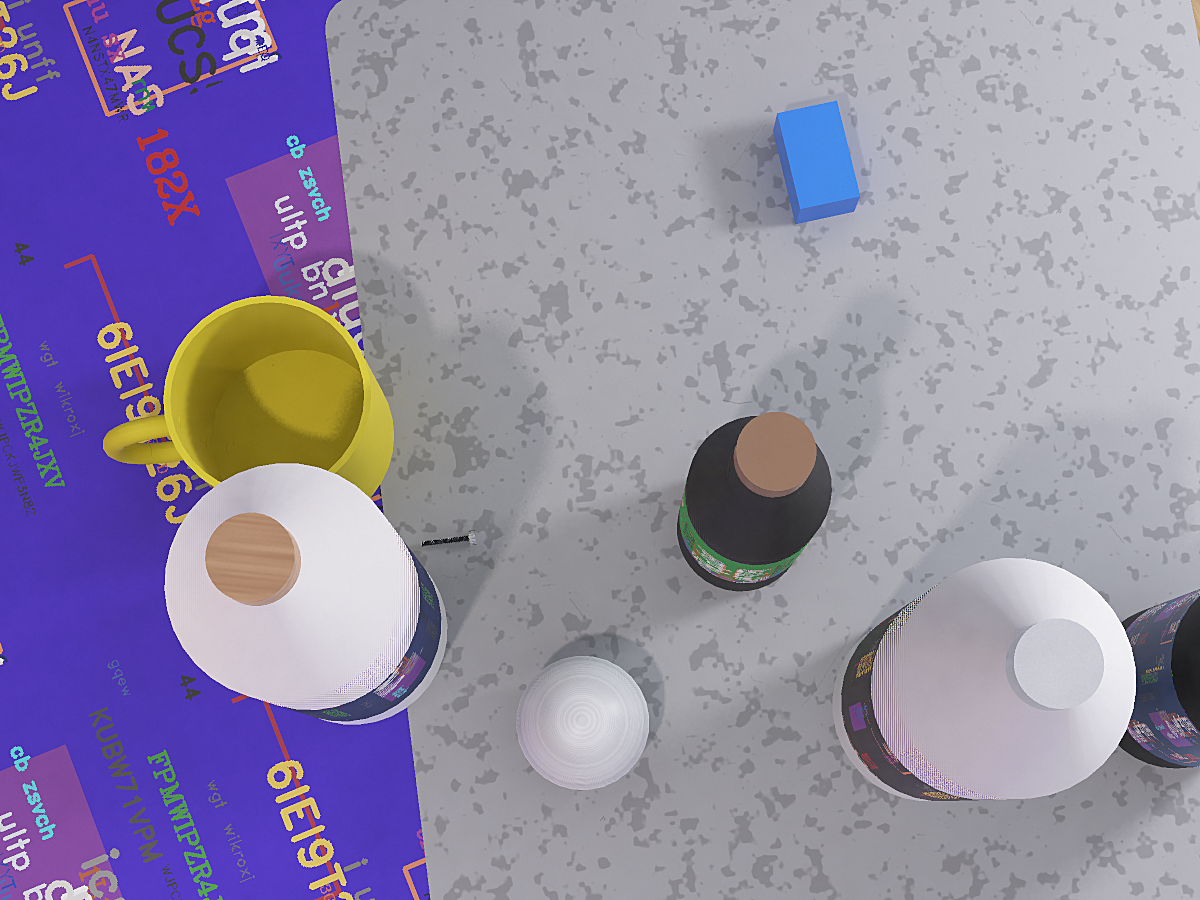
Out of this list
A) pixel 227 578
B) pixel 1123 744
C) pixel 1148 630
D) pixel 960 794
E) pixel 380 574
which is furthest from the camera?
pixel 1123 744

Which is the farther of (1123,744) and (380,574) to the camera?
(1123,744)

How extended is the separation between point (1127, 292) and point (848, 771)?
0.268 meters

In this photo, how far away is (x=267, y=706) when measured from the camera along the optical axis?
3.428 feet

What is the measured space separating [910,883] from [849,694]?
0.117 metres

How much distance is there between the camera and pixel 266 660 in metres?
0.792

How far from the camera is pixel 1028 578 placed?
2.632 ft

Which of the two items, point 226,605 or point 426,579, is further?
point 426,579

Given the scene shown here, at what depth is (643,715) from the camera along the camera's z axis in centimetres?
100.1

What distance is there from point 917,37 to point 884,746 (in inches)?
15.01

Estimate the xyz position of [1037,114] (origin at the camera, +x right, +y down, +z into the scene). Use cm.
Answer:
(21.4, -16.4, 108.9)

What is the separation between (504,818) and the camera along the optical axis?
103.6cm

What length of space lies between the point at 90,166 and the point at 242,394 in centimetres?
13.8

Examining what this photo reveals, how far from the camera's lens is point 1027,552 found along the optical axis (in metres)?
1.055

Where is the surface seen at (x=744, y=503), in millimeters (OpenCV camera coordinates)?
(57, 21, 876)

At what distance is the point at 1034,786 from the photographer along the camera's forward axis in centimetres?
80.0

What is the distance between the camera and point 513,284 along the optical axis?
1077 mm
